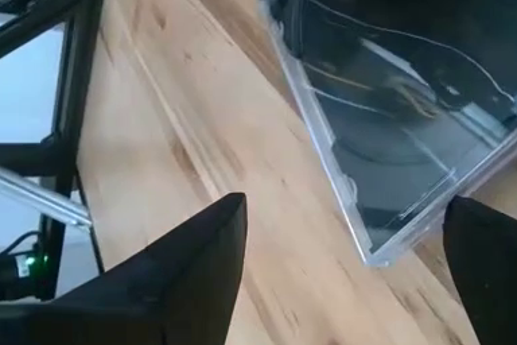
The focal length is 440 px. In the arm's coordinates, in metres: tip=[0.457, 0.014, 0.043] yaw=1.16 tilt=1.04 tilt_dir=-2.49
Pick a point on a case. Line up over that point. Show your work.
Case: pixel (467, 4)
Spot straight below the gripper: (460, 199)
Error right in the picture ≈ 0.006 m
Error up in the picture ≈ 0.059 m
Picture right, in the arm's axes = (cos(yaw), sin(yaw)) = (cos(1.16), sin(1.16)) = (0.399, 0.917)
Picture up, in the arm's axes = (-sin(yaw), cos(yaw)) = (-0.917, 0.399)
Move = error right * picture right + error up * picture up = 0.006 * (0.399, 0.917) + 0.059 * (-0.917, 0.399) = (-0.052, 0.029) m
Target = tip + move = (0.457, 0.014) + (-0.052, 0.029) = (0.405, 0.043) m
Length of the move = sqrt((-0.052)^2 + 0.029^2) = 0.060 m
Lined up before the move (within 0.02 m)? 0.060 >= 0.02, so no
